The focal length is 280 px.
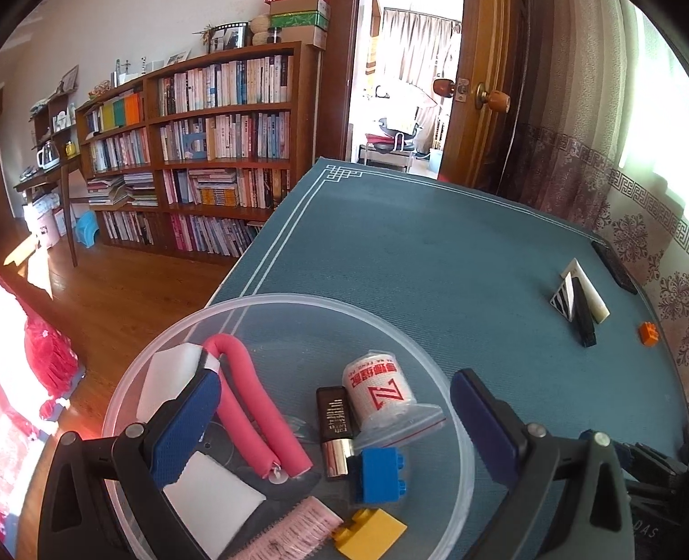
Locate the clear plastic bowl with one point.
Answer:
(442, 384)

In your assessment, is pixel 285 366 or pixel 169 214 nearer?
pixel 285 366

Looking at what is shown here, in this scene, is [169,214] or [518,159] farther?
[169,214]

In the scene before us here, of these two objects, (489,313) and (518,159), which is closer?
(489,313)

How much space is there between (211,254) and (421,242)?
4.354 feet

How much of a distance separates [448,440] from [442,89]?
662 mm

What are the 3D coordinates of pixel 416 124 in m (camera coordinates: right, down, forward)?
(0.755, -1.611, 2.476)

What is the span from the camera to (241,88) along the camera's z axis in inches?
34.40

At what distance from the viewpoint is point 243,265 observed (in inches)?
10.94

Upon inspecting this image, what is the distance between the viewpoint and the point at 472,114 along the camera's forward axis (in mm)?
479

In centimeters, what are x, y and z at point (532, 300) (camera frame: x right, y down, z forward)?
(22.4, 2.2, 27.5)

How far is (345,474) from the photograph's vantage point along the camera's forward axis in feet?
0.41

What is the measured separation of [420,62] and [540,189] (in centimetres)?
387.0

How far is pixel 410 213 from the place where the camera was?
394mm

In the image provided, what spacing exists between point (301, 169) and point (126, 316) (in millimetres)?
1058

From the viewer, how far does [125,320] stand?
0.99 meters

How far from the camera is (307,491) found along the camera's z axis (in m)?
0.12

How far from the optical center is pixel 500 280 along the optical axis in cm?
29.6
